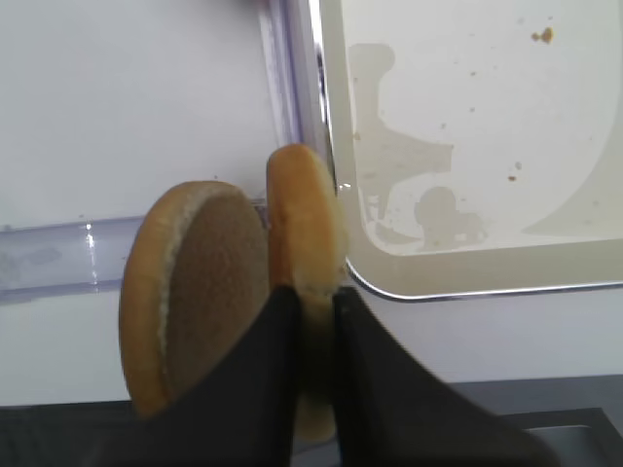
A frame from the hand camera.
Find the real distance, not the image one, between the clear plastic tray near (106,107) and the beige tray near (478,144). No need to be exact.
roughly 0.16 metres
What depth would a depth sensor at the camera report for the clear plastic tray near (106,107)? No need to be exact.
roughly 0.20 metres
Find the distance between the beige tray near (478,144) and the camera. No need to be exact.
roughly 0.20 metres
